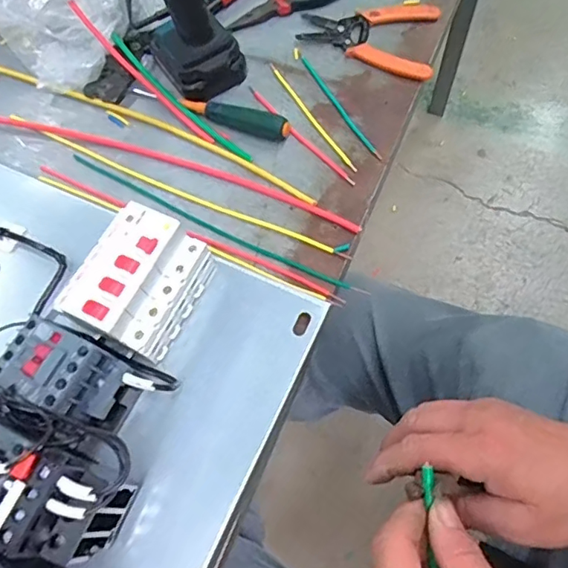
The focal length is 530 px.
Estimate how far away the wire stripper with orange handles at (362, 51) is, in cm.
57.6
